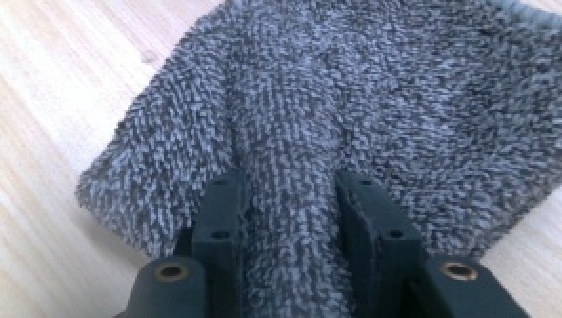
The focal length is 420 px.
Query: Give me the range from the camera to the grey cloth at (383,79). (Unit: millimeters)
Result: 133 millimeters.
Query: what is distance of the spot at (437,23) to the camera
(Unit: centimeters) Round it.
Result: 15 centimeters.
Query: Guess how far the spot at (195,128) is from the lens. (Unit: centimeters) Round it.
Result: 11 centimeters.
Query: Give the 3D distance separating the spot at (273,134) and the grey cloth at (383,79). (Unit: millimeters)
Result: 48 millimeters.
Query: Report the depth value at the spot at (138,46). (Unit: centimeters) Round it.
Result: 15 centimeters.
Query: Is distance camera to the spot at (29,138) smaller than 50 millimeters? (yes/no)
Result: No.
